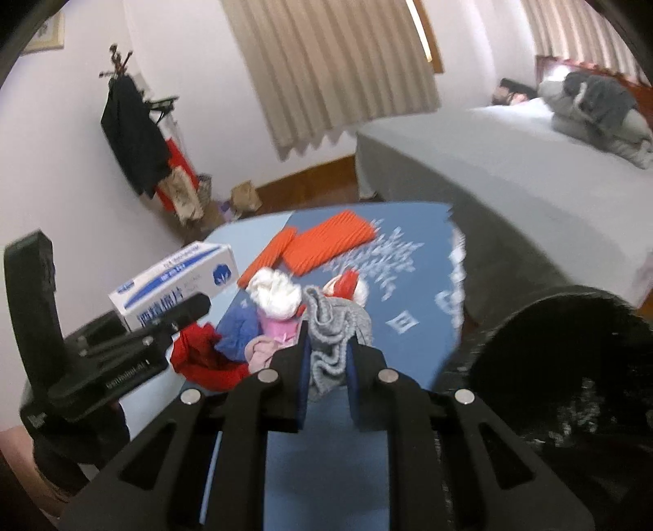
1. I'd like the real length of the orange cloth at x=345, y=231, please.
About 0.150 metres.
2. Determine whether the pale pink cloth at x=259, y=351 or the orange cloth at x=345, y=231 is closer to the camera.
The pale pink cloth, by the look of it.
